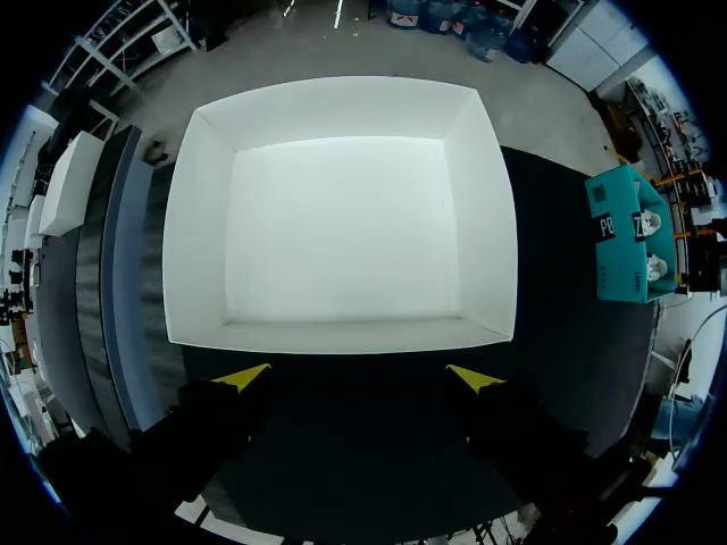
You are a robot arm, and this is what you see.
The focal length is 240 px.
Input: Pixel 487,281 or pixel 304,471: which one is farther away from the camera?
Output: That would be pixel 304,471.
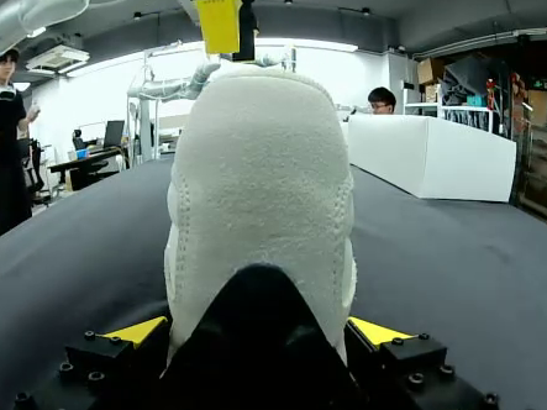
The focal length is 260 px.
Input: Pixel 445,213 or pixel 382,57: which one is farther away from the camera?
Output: That would be pixel 382,57.
